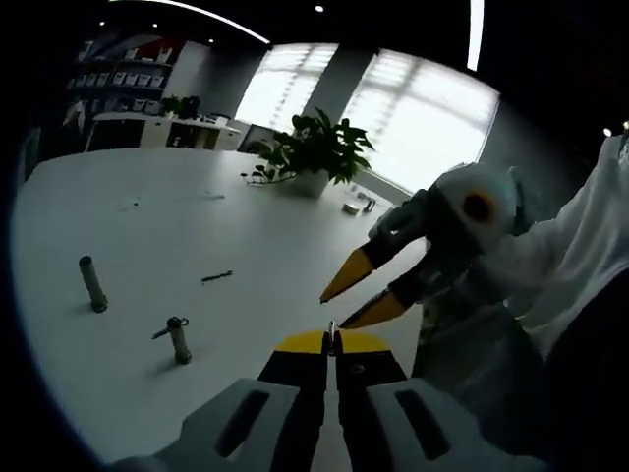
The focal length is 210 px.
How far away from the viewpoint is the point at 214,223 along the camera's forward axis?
1.262 feet

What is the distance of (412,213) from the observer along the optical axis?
164mm

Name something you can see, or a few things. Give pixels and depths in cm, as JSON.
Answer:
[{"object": "potted plant", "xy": [314, 152], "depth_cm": 75.1}]

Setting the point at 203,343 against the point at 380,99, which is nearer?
the point at 203,343

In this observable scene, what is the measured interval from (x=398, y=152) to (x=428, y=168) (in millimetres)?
397

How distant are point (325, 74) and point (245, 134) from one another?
1.798 meters

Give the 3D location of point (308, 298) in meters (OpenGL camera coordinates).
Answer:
(-0.032, -0.093, -0.323)

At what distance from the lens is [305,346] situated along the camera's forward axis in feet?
0.304

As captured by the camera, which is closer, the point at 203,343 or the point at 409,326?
the point at 203,343

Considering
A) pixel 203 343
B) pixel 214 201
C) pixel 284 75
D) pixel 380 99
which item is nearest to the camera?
pixel 203 343

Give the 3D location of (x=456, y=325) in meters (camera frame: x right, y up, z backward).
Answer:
(0.211, -0.141, -0.274)

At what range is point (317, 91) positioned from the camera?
241.3cm

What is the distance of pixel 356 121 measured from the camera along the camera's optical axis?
2.346m

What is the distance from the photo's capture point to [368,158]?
2393 mm

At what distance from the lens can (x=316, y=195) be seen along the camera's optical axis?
2.900 ft

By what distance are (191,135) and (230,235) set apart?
369.8 centimetres

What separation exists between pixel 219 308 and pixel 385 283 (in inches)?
14.33

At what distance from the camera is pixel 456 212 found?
0.142 meters
